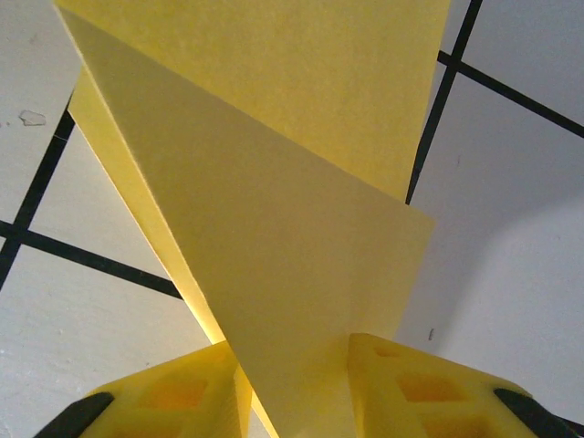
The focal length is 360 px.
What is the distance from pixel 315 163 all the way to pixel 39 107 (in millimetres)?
76

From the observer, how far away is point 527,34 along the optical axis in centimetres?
12.5

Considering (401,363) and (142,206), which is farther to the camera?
(142,206)

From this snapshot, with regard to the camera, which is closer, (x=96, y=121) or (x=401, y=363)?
(x=401, y=363)

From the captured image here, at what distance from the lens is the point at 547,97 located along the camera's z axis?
12.6 centimetres

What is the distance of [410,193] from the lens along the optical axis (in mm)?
116

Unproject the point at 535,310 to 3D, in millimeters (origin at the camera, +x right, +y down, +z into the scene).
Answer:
(85, 31, 125)

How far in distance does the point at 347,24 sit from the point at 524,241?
0.307 ft

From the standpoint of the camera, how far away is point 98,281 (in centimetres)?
9.9

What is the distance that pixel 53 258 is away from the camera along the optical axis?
97mm

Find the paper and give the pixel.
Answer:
[273, 182]

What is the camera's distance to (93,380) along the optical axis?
99mm

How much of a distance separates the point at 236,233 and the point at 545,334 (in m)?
0.116

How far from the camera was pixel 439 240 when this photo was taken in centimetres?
11.8

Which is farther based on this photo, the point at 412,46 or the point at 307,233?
the point at 412,46

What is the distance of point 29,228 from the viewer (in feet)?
0.315

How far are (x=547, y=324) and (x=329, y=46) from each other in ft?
0.392

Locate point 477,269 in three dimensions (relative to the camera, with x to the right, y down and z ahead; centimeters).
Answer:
(6.3, 1.6, 12.1)
